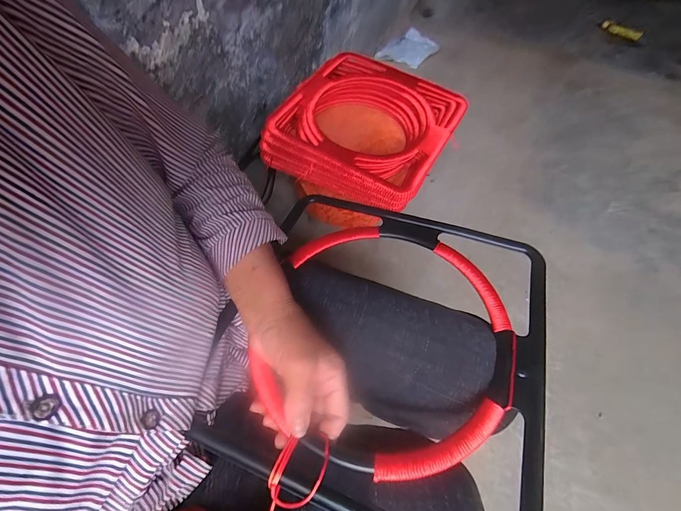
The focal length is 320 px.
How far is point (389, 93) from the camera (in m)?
0.651
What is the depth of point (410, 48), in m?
1.366
